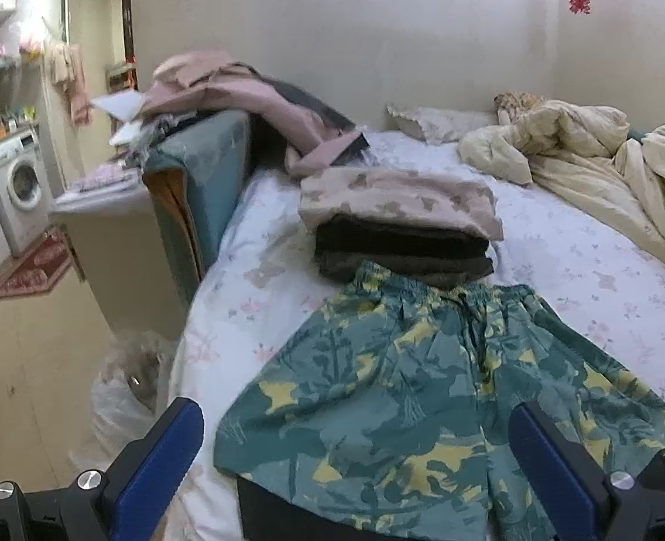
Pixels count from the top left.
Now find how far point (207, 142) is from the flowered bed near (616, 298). Around 0.721 m.
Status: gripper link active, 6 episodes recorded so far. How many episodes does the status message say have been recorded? The status message says 6 episodes have been recorded.
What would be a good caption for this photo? A pair of camouflage-patterned shorts lies on a floral bedsheet beside a stack of folded cloth.
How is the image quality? The room is evenly lit, but the picture looks soft and a little smeared in its fine detail.
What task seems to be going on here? Folding clothes
